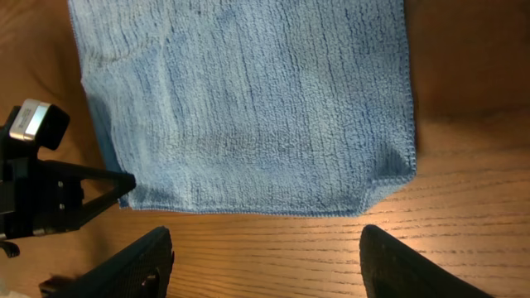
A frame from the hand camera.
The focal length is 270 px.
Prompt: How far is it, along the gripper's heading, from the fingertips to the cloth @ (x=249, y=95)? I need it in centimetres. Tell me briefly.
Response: About 11.9 cm, forward only.

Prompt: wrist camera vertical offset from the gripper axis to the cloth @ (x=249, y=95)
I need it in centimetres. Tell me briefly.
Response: Offset is 2.5 cm up.

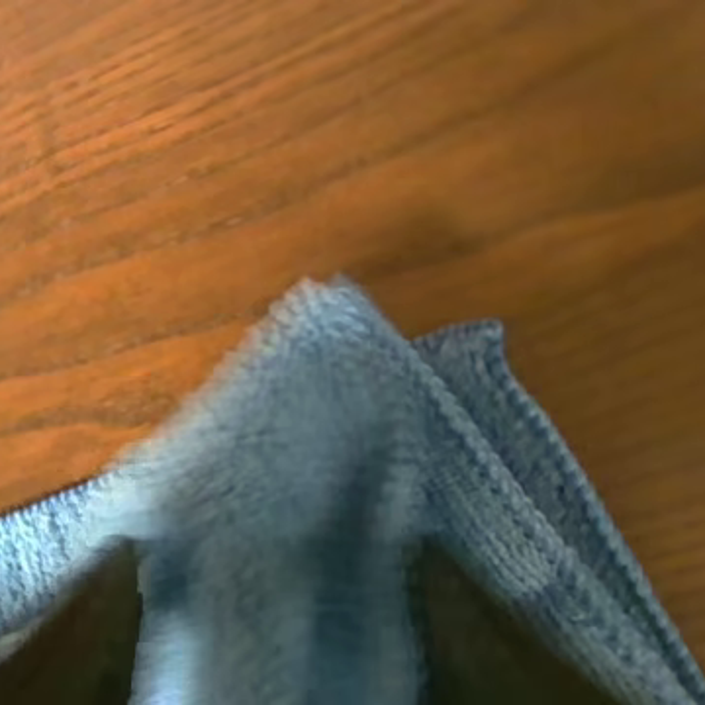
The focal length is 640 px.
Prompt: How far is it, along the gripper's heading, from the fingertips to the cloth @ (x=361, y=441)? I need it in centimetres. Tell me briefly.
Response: About 4.1 cm, forward only.

